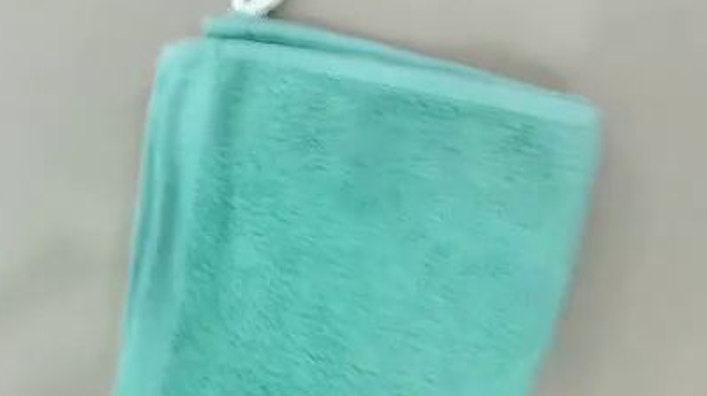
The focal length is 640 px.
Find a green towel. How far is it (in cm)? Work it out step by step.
Location: (358, 271)
Endpoints: (140, 182), (565, 294)
Size in pixels = sqrt((565 - 140)^2 + (294 - 182)^2) = 440 px
Actual size ≈ 17.9 cm
Distance = focal length * actual size / size in pixels = 640 * 17.9 / 440 = 26.0 cm
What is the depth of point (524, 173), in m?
0.214
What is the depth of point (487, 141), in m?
0.217
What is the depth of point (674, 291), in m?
0.222
